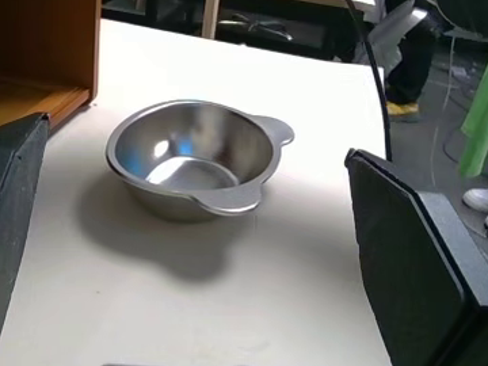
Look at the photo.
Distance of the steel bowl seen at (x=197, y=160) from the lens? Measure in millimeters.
437 millimeters

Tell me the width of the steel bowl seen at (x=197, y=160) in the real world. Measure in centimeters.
11.4 centimeters

